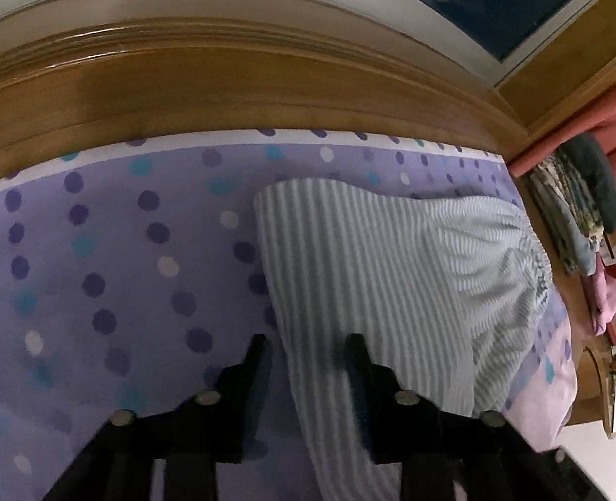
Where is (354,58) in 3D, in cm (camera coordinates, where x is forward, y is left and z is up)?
(16.5, -3.1, 12.9)

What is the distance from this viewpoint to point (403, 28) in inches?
9.57

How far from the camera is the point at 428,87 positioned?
0.692 ft

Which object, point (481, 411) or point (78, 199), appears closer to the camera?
point (78, 199)

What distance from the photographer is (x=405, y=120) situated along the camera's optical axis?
24.6 cm

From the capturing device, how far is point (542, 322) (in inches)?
11.62

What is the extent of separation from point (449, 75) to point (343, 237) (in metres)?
0.24

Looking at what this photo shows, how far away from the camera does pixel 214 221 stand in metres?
0.16

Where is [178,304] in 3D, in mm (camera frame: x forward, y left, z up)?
(136, 65, -26)

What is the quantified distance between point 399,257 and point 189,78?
175mm

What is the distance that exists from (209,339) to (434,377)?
0.433ft

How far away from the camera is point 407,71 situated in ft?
0.64

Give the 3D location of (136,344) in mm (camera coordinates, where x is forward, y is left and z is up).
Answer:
(119, 83, -44)

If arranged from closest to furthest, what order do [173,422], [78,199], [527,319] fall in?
[173,422], [78,199], [527,319]

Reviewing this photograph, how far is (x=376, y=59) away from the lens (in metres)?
0.17

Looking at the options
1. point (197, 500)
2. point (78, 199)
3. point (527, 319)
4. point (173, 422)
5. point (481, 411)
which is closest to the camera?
point (197, 500)

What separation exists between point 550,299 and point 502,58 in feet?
1.26

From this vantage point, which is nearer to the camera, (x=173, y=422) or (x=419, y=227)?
(x=173, y=422)

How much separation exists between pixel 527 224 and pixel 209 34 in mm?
410

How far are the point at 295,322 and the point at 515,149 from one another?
1.702 feet

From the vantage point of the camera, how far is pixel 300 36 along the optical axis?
143 mm

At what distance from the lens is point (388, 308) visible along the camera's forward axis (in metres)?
0.17

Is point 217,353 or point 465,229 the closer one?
point 217,353
